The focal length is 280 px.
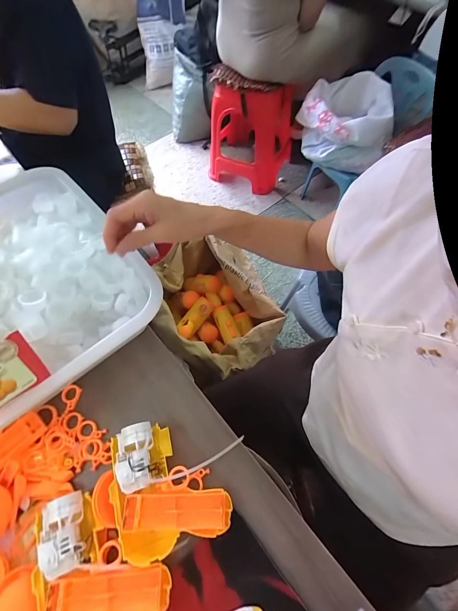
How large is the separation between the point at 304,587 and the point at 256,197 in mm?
1589

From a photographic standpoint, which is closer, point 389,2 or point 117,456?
point 117,456

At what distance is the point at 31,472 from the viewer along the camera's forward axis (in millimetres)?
337

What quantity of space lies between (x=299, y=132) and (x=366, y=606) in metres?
1.84

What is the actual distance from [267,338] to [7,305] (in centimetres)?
53.4

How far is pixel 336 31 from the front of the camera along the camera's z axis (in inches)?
46.20

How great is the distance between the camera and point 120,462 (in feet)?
1.05

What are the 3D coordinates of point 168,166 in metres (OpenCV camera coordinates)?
(-0.378, -0.861, 1.730)

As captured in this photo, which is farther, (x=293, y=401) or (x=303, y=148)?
(x=303, y=148)

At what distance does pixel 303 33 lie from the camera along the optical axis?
1135mm

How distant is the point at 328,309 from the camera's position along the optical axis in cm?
77.6

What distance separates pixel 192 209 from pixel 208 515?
350 mm

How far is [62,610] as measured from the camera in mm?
270

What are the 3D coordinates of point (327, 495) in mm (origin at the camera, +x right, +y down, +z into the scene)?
(178, 343, 503)

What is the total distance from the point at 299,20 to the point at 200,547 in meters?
1.64

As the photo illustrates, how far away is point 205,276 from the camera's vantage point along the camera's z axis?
940mm

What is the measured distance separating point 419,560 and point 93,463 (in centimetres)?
51.6

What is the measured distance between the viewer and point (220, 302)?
0.93 m

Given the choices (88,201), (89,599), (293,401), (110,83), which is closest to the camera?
(89,599)

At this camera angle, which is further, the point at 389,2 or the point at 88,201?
the point at 389,2

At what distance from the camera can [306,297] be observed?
80.0 cm

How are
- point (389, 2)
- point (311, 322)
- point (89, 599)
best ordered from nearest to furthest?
1. point (89, 599)
2. point (311, 322)
3. point (389, 2)

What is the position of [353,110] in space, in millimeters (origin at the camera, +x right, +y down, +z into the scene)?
(517, -805, 1153)
